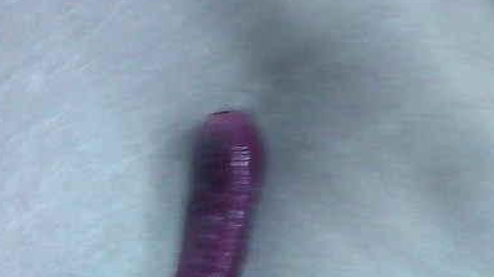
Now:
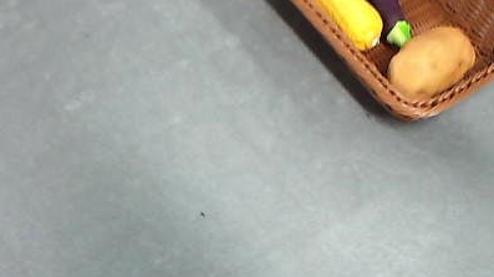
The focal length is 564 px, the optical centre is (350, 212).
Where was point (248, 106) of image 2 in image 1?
[492, 107]
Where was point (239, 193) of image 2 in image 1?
[477, 264]
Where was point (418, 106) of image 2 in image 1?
out of view
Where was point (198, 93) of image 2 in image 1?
[415, 84]
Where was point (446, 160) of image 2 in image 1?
out of view
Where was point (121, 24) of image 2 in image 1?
out of view
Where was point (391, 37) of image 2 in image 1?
out of view
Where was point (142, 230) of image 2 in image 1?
out of view
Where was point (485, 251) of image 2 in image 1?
out of view
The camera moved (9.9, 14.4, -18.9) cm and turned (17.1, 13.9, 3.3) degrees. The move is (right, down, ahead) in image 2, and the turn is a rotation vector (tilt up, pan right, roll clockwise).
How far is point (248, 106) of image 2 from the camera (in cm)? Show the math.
Same point in image 1: (492, 107)
Lens distortion: small
With the camera's turn undone = (492, 107) rotated by (-17.1, -13.9, -3.3) degrees = (349, 274)
Disparity in y = 274 - 106 = 168 px
Pixels from centre = 274 - 212 = 62 px
Depth = (focal length * move down - pixels from centre * move ahead) / disparity = (564 * 14.4 - 62 * (-18.9)) / 168 = (8121.6 - (-1171.8)) / 168 = 9293.4 / 168 = 55.3 cm
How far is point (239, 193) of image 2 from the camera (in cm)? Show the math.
Same point in image 1: (477, 264)
Lens distortion: small
With the camera's turn undone = (477, 264) rotated by (-17.1, -13.9, -3.3) degrees = (349, 437)
Disparity in y = 437 - 193 = 244 px
Pixels from centre = 437 - 212 = 225 px
Depth = (focal length * move down - pixels from centre * move ahead) / disparity = (564 * 14.4 - 225 * (-18.9)) / 244 = (8121.6 - (-4252.5)) / 244 = 12374.1 / 244 = 50.7 cm
